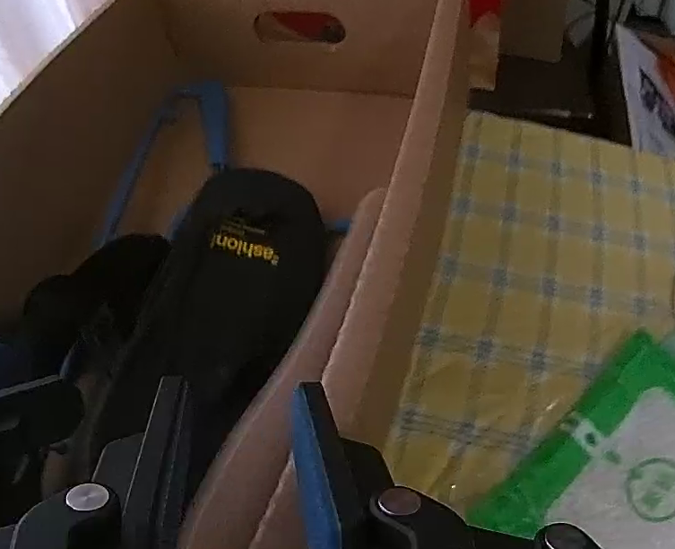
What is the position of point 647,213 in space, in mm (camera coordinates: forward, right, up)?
(317, 204, 36)

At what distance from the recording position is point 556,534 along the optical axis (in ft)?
0.245

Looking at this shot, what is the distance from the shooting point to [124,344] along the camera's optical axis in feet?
0.764

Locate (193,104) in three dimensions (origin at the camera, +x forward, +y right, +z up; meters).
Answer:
(0.402, -0.109, 0.132)

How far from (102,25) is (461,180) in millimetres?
258

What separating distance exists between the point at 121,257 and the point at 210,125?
13.8cm

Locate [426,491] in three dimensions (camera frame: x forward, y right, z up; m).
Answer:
(0.232, 0.042, -0.096)

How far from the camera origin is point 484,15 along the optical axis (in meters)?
0.591

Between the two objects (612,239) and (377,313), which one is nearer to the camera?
(377,313)

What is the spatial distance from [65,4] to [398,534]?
1.362ft

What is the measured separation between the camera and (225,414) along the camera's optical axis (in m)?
0.229

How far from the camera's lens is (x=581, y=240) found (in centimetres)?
30.9

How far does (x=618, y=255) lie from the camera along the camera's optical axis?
301mm

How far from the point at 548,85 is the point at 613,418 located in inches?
22.41

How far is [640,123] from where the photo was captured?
0.558 metres

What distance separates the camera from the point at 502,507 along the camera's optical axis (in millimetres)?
220

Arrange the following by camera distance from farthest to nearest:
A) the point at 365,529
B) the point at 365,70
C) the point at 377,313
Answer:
the point at 365,70, the point at 377,313, the point at 365,529

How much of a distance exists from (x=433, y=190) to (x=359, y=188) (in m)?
0.126

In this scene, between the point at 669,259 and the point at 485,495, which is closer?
the point at 485,495

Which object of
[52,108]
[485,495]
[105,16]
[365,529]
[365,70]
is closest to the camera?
[365,529]

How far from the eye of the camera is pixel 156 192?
0.348m

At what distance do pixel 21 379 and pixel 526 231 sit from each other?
0.900 ft

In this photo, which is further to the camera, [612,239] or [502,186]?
[502,186]
